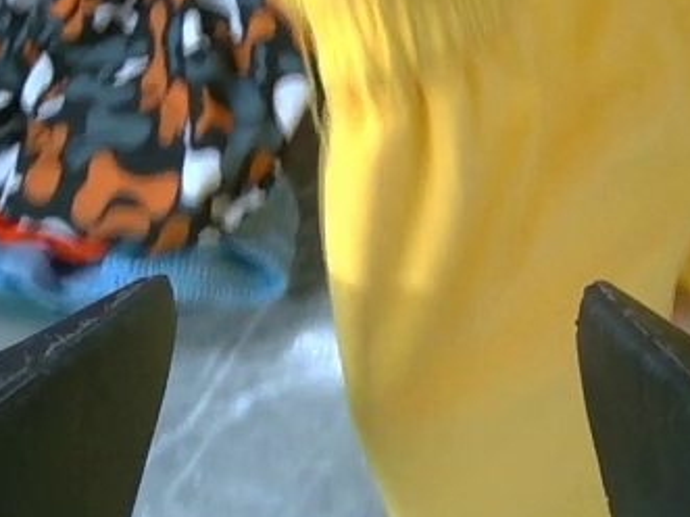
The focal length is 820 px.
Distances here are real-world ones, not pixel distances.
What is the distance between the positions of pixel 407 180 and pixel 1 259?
0.473 meters

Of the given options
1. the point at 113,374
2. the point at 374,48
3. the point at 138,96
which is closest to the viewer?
the point at 113,374

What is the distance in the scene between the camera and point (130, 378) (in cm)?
13.1

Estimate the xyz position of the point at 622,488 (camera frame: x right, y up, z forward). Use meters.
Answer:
(0.040, -0.033, 0.119)

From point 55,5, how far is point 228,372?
11.03 inches

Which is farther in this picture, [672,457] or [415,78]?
[415,78]

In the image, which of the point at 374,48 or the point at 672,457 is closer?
the point at 672,457

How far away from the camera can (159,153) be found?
49.9 cm

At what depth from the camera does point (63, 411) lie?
4.22 inches

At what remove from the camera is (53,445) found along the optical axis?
0.342ft

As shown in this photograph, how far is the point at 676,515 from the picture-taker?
0.095 meters

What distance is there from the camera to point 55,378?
0.104 meters

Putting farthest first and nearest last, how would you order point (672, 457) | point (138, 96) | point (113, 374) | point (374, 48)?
point (138, 96), point (374, 48), point (113, 374), point (672, 457)

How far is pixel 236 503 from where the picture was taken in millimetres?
579

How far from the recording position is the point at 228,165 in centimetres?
48.8

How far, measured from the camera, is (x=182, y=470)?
0.598 m

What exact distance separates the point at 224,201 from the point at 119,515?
0.384m

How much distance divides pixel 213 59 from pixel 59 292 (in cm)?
19.2

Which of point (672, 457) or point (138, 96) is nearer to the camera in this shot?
point (672, 457)

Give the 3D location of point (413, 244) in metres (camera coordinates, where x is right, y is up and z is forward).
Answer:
(0.016, 0.003, 0.193)

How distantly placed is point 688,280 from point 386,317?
1.176 feet

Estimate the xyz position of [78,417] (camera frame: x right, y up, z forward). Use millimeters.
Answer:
(-35, -21, 111)

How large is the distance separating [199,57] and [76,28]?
9.9cm
